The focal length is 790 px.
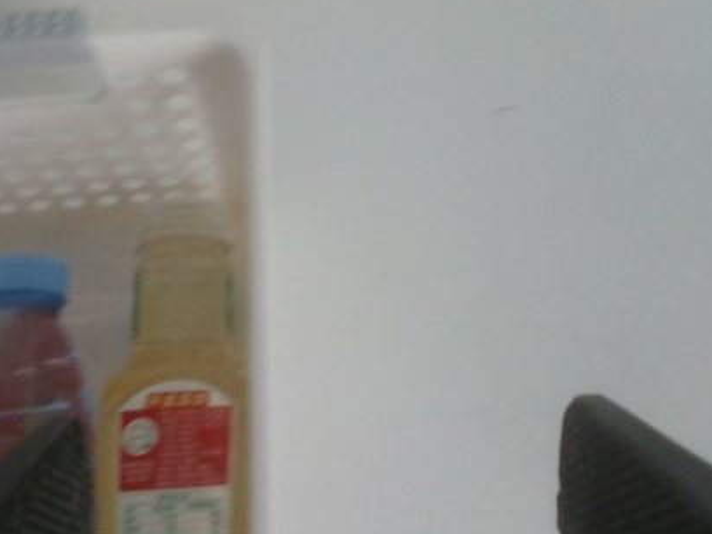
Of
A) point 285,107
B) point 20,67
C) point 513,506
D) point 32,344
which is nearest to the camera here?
point 20,67

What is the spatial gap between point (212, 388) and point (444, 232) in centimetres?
15.7

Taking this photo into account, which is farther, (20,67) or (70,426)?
(20,67)

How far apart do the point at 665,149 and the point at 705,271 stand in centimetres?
6.3

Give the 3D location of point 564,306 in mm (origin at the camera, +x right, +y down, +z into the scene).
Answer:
(97, 18, 378)

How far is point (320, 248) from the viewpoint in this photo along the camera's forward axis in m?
0.382

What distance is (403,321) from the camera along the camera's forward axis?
1.225ft

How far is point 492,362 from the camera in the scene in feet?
1.213

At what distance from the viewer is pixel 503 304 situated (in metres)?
0.377

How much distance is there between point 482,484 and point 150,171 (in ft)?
0.650

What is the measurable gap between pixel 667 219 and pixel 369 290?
0.483ft

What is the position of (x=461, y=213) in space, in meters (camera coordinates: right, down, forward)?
(0.051, -0.026, 0.389)

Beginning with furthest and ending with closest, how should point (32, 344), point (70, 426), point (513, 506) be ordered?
point (513, 506) → point (32, 344) → point (70, 426)

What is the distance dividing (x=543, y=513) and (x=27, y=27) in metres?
0.281

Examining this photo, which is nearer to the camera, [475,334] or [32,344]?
[32,344]

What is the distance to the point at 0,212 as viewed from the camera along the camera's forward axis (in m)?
0.353

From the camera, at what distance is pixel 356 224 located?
386mm

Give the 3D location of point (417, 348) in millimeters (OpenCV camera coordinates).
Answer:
(29, 38, 370)

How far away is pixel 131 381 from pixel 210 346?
0.099 feet

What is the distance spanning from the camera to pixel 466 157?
39.7cm

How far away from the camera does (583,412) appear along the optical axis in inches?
4.41

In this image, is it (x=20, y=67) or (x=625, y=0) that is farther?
(x=625, y=0)

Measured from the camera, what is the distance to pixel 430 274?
0.380 m
